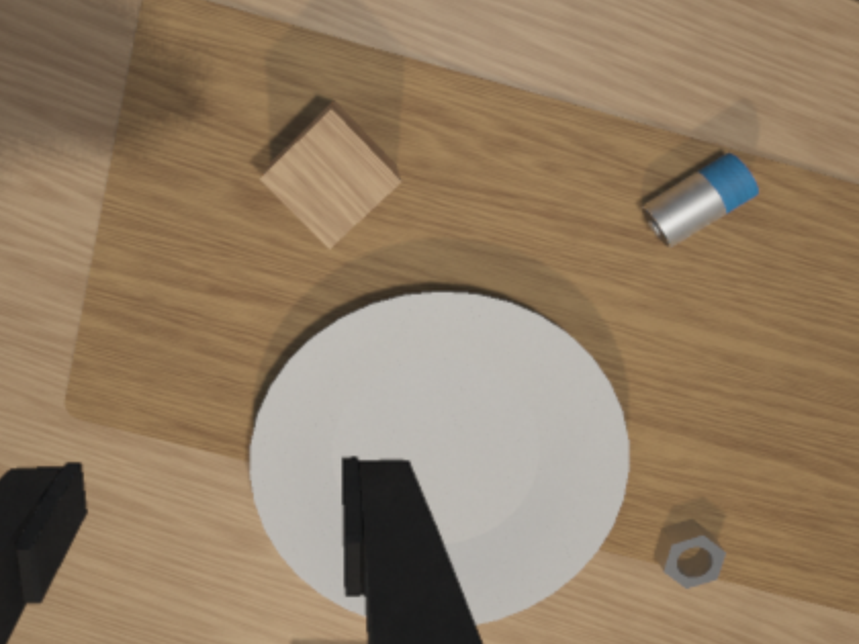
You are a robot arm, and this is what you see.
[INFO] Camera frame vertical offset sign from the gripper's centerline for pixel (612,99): up
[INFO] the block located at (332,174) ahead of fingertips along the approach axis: 0.283 m
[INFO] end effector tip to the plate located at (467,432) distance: 0.375 m
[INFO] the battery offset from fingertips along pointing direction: 0.300 m
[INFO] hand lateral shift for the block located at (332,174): right by 0.016 m
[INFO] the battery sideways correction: right by 0.200 m
